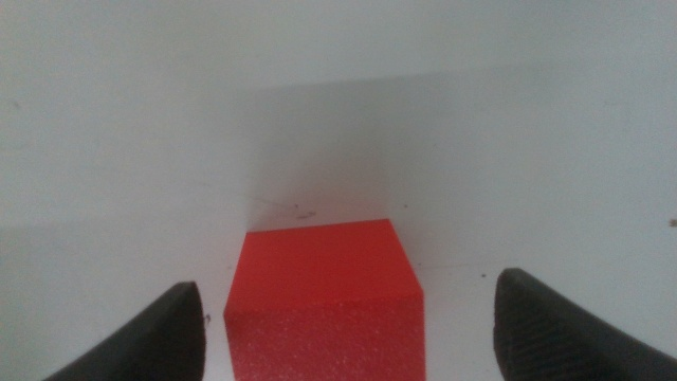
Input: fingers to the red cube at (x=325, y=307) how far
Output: 0.7 centimeters away.
